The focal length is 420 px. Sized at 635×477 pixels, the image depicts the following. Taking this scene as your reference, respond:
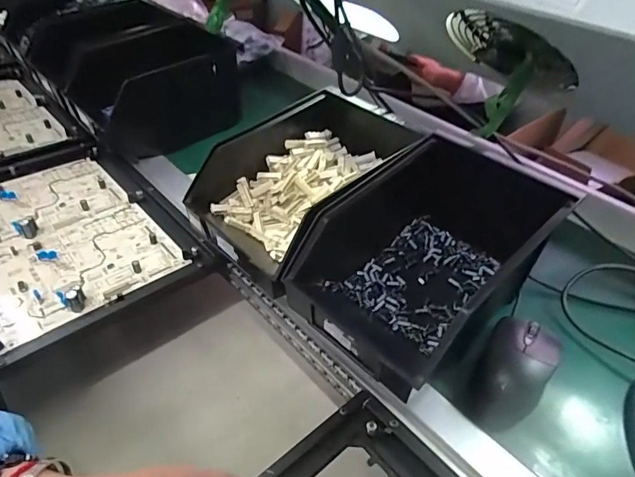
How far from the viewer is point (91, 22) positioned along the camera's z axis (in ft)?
2.305

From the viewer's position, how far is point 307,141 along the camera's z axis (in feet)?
1.719

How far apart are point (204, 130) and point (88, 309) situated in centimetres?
36.8

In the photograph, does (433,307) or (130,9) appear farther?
(130,9)

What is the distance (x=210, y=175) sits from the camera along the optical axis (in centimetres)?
45.5

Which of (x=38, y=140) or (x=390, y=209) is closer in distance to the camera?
(x=390, y=209)

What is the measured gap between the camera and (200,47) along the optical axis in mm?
617

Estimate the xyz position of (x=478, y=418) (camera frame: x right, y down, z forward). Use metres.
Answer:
(0.141, 0.158, 0.358)

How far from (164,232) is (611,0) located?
0.463m

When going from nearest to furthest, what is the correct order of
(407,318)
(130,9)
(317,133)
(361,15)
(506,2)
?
1. (506,2)
2. (407,318)
3. (361,15)
4. (317,133)
5. (130,9)

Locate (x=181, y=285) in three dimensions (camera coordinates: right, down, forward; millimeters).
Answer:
(-150, 53, 460)

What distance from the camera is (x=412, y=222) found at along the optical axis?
0.498 m

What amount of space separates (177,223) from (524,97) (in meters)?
1.796

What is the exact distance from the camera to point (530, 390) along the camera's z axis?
13.79 inches

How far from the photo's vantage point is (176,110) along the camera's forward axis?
0.646m

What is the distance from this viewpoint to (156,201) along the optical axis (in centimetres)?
56.2

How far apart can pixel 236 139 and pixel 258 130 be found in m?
0.030

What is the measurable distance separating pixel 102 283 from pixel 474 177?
425 millimetres

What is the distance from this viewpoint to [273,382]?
0.477 metres

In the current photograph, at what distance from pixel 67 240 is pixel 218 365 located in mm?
232

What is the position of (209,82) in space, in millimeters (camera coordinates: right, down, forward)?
(-151, -215, 610)

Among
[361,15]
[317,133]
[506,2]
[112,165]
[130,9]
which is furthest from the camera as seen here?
[130,9]

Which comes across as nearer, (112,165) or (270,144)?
(270,144)
